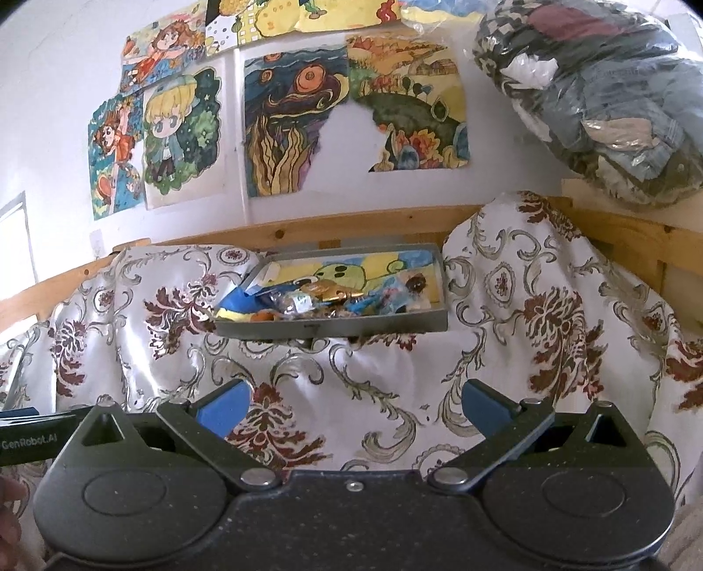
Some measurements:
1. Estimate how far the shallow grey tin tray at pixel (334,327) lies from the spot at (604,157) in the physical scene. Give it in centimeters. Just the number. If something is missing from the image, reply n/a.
50.2
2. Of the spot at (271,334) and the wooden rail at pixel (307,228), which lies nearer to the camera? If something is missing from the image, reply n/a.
spot at (271,334)
